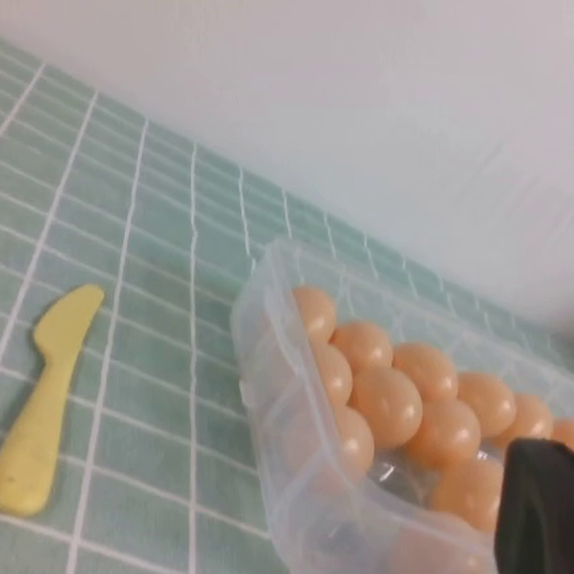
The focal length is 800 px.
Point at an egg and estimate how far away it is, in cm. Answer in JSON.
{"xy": [385, 397], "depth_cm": 43.1}
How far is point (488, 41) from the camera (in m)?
0.684
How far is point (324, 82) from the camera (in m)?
0.695
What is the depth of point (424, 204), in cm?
77.0
